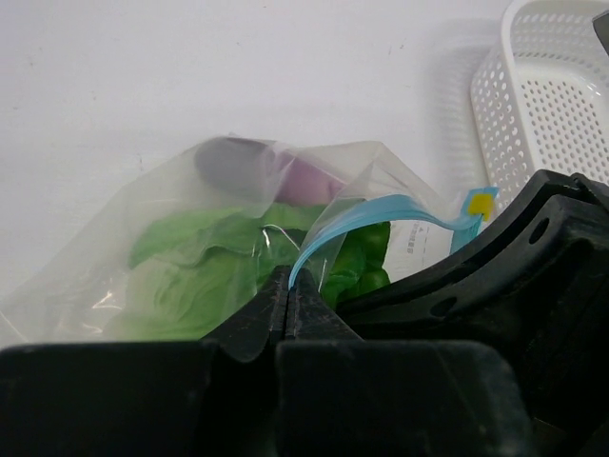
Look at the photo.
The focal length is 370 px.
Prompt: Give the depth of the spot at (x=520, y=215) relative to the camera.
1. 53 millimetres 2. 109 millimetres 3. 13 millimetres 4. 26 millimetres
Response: 2. 109 millimetres

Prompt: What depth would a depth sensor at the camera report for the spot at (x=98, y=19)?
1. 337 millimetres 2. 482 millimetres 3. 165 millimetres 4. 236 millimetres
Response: 1. 337 millimetres

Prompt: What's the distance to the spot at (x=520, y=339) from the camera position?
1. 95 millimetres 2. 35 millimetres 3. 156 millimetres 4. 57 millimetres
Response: 1. 95 millimetres

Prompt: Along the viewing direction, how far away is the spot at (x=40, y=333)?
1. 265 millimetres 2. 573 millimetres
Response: 1. 265 millimetres

